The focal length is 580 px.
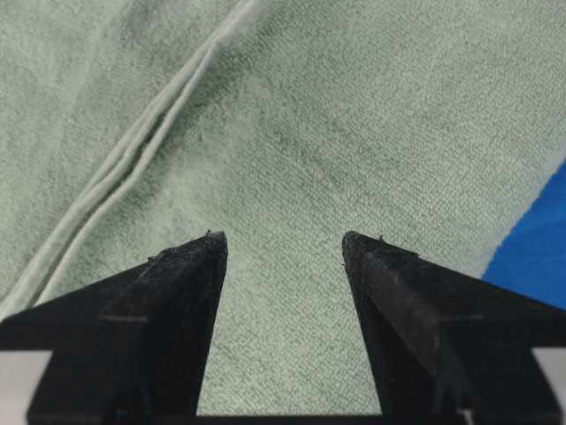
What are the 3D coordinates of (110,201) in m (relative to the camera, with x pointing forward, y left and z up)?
(0.246, 0.072, 0.008)

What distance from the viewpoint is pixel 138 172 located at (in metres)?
0.24

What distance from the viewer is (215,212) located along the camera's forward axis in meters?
0.25

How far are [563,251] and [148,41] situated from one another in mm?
233

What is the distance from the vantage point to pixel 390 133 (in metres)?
0.24

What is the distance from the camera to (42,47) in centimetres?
27.6

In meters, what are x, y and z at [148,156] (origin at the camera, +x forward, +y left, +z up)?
(0.243, 0.056, 0.027)

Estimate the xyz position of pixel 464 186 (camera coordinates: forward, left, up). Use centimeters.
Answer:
(23.8, -7.7, 1.4)

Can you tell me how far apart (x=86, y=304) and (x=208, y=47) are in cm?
18.1

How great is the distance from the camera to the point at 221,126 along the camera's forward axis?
0.814ft

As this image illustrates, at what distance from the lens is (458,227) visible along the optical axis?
237 mm

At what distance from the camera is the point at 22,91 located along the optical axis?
27.3 centimetres

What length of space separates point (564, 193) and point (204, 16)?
0.20 m

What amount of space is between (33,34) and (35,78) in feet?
0.07

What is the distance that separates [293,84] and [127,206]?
0.09 m

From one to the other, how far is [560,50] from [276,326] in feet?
0.53

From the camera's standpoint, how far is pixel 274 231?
0.792 ft

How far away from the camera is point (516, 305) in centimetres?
8.9
